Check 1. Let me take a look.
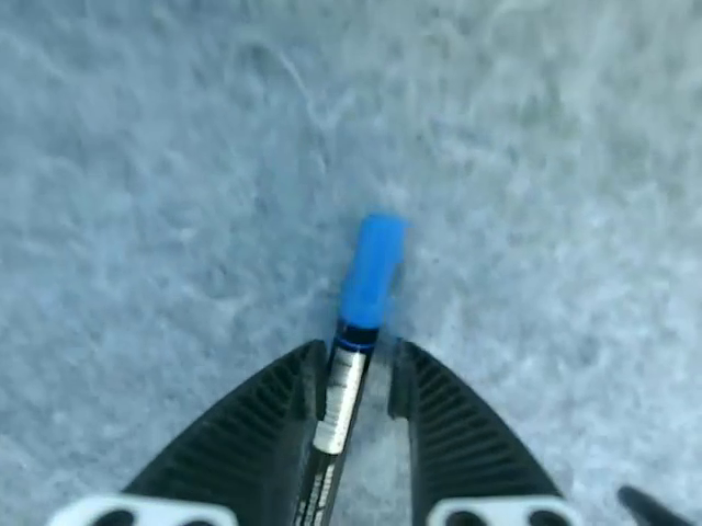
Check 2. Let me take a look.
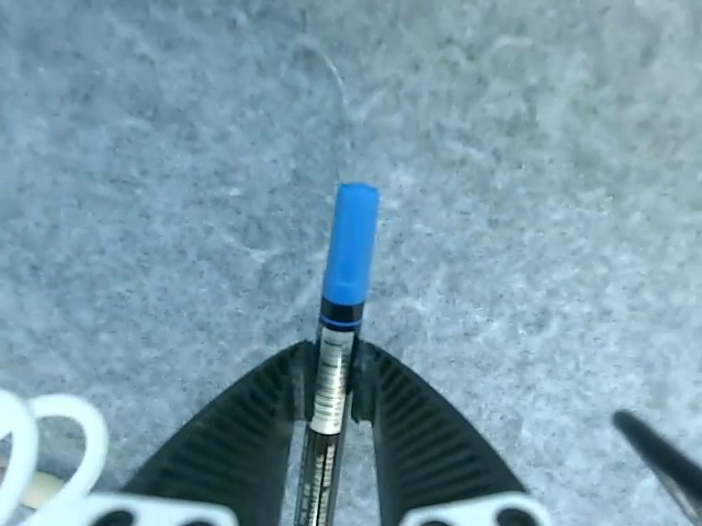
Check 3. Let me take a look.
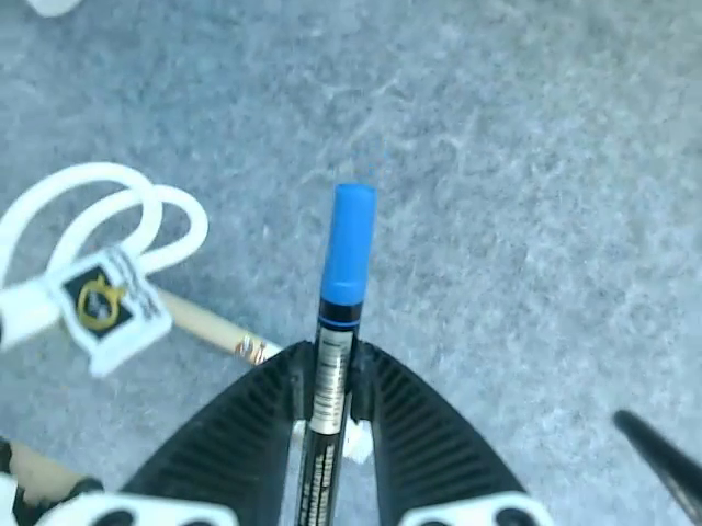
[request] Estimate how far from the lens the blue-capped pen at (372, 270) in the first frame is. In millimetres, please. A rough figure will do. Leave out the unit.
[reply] 117
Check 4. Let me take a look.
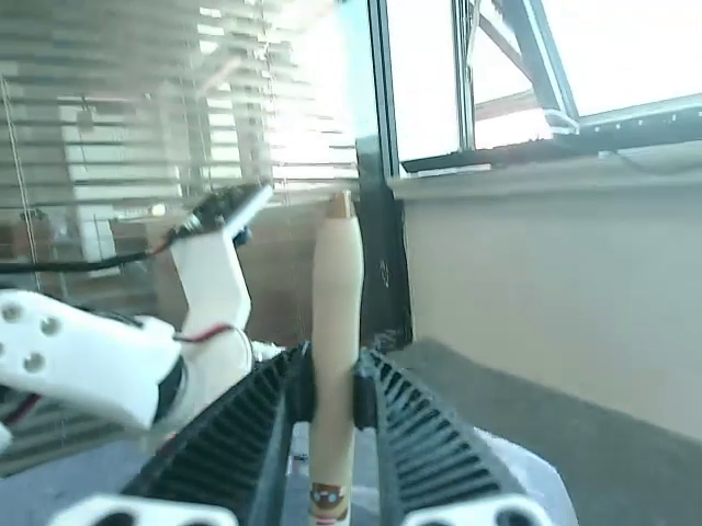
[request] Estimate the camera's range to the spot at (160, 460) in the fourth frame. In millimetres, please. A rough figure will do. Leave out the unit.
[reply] 87
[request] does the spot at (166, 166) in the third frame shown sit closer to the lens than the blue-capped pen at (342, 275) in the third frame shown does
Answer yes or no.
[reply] no
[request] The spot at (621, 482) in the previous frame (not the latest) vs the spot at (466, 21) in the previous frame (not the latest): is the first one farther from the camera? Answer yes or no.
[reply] yes
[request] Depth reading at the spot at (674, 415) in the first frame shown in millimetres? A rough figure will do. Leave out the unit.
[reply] 127
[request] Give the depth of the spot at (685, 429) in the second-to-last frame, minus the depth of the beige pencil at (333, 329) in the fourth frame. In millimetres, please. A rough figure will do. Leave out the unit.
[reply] 110
